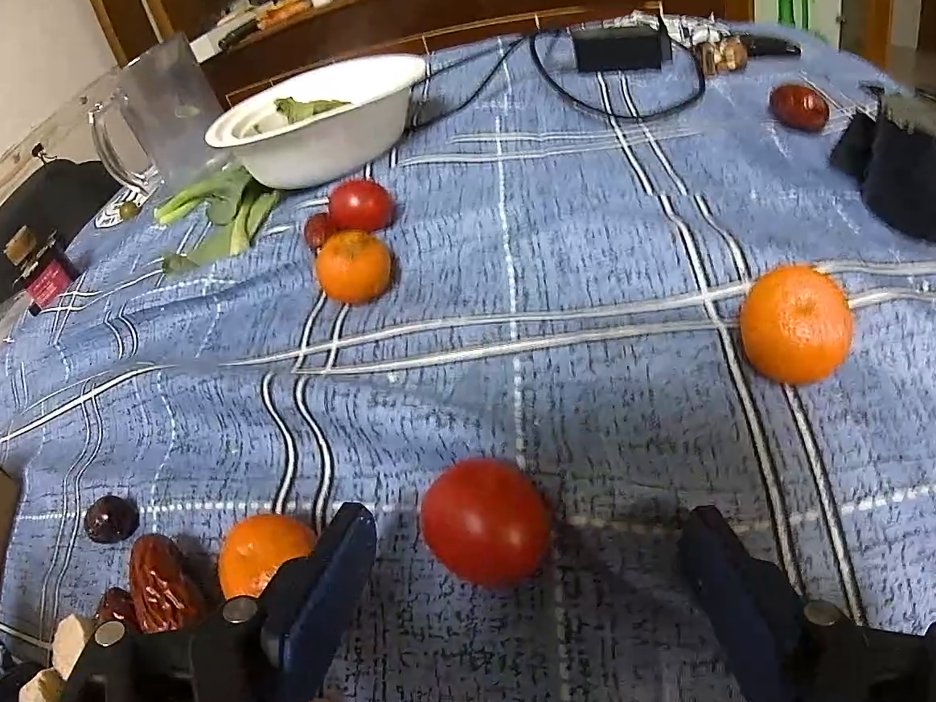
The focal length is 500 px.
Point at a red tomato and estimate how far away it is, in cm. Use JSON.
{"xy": [486, 521], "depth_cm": 10.5}
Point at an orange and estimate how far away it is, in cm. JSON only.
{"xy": [796, 324], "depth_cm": 12.3}
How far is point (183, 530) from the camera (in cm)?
14.3
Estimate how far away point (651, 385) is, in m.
0.146
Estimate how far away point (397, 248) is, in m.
0.210
